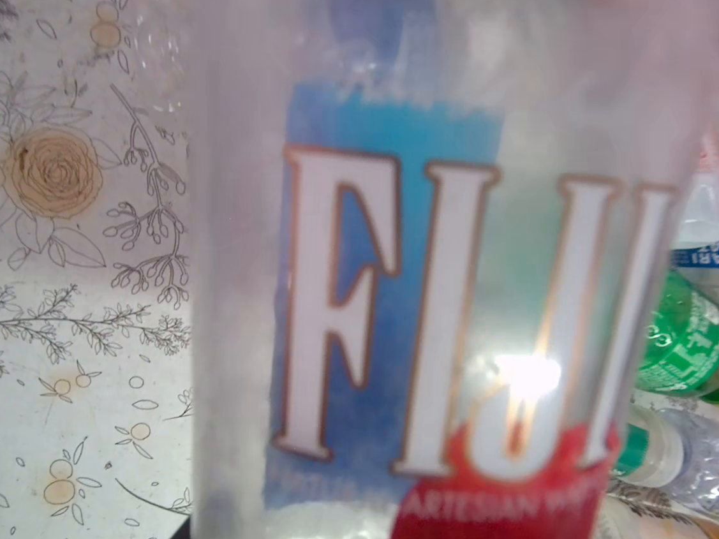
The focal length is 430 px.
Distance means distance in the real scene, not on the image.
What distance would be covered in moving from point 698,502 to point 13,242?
0.38 metres

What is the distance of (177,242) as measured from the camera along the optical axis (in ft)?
0.70

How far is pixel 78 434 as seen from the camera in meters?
0.21

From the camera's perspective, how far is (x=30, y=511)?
0.665 ft

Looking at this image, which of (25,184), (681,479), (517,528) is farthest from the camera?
(681,479)

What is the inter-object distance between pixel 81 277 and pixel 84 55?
9.7 centimetres

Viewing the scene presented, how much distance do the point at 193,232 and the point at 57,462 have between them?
119 millimetres

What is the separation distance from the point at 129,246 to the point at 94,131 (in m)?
0.05

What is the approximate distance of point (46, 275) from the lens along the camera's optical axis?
0.20 metres

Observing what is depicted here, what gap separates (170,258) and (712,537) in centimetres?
34.0

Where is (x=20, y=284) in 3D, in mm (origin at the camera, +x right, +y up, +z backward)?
(-156, -6, -200)

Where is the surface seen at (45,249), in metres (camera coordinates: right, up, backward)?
(-0.146, 0.009, -0.202)

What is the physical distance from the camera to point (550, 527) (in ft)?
0.17

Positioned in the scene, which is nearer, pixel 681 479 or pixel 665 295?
pixel 665 295

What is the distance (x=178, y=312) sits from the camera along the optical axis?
216mm

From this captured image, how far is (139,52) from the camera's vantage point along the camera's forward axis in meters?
0.21

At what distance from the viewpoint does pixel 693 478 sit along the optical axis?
0.782 ft

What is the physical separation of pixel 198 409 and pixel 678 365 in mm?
246

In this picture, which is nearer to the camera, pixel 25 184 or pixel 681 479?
pixel 25 184

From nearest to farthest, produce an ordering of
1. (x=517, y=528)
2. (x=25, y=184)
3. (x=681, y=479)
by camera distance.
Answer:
(x=517, y=528) → (x=25, y=184) → (x=681, y=479)

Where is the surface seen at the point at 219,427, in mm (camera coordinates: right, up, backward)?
(-31, -33, -97)

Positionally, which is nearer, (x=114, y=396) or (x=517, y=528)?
(x=517, y=528)

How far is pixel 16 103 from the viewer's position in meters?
0.20
